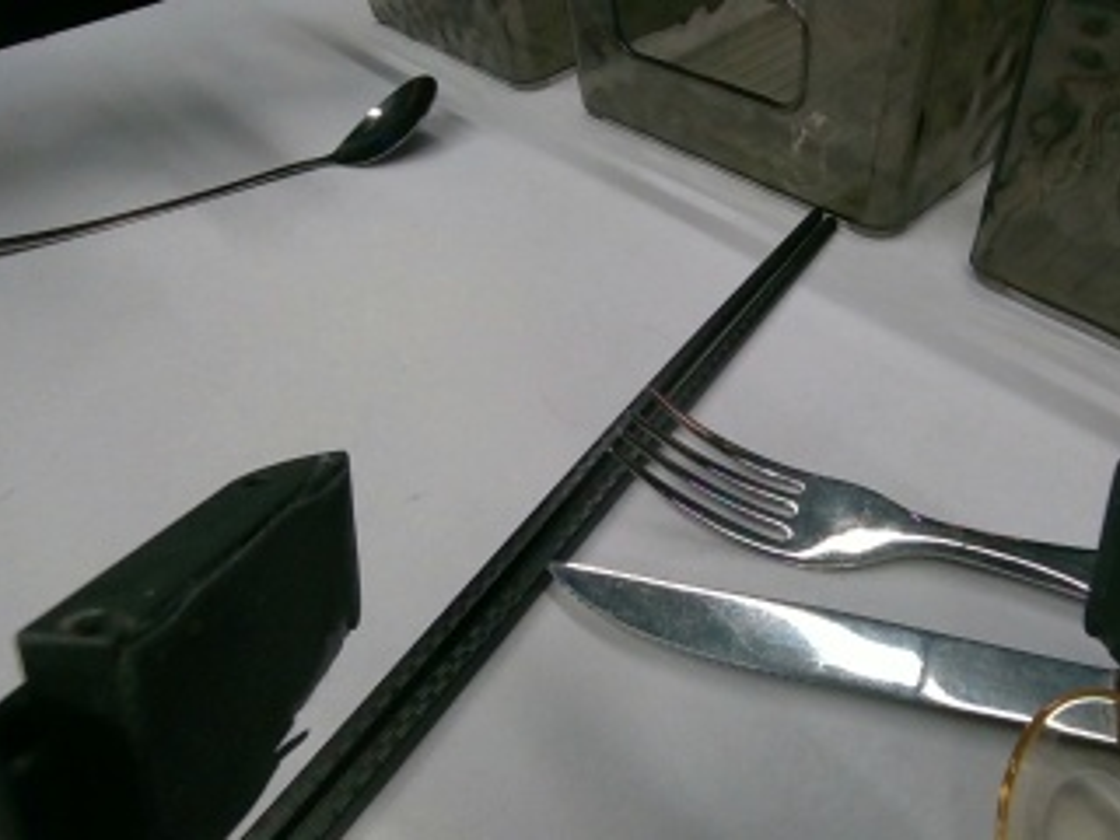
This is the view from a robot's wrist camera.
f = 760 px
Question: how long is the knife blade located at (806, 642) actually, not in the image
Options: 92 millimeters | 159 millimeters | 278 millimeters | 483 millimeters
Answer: 92 millimeters

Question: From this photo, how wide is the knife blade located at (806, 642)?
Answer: 14 millimeters

